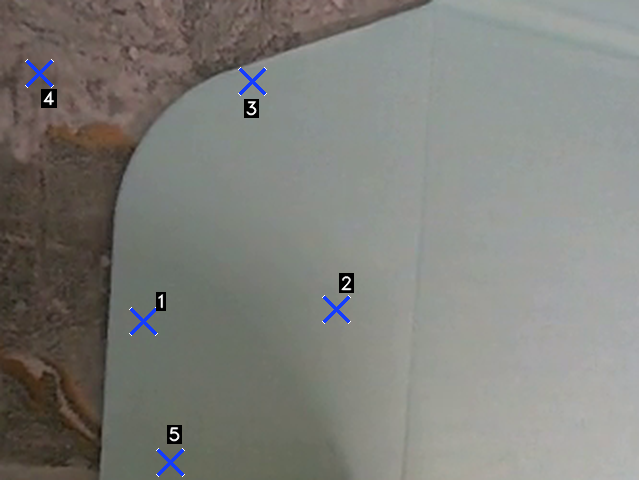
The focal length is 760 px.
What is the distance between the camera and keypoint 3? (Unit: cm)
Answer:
Around 8.8 centimeters
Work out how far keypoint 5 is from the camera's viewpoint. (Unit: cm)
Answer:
Around 8.5 centimeters
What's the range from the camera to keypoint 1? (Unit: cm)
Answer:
Around 8.3 centimeters
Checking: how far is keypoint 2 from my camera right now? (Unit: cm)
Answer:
Around 9.3 centimeters
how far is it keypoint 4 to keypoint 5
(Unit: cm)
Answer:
Around 4.4 centimeters
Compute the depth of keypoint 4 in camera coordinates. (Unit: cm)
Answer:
Around 7.8 centimeters
